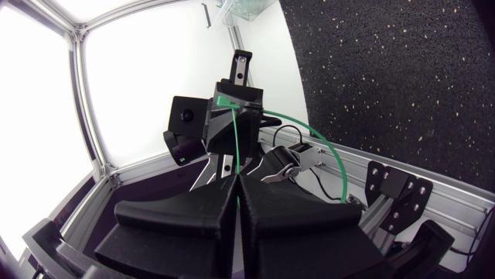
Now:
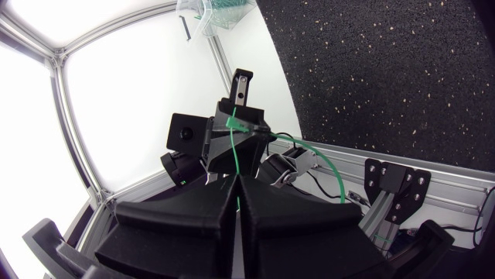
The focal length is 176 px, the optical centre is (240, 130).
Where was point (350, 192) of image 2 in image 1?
[351, 195]
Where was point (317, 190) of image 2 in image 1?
[318, 190]
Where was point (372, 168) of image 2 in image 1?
[374, 171]
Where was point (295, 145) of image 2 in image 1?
[302, 140]
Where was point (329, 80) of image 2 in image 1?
[340, 77]
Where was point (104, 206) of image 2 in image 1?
[107, 180]
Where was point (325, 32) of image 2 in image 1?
[340, 30]
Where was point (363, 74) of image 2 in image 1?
[374, 74]
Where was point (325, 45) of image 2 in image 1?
[339, 43]
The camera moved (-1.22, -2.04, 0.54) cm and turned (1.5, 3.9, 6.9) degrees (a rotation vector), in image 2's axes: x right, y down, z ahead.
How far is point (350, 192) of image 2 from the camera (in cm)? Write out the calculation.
Same point in image 1: (351, 195)
Lens distortion: too large to triangulate
Estimated depth ~ 40.3 cm
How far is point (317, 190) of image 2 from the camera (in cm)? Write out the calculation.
Same point in image 1: (318, 190)
Lens distortion: too large to triangulate
Estimated depth ~ 55.0 cm
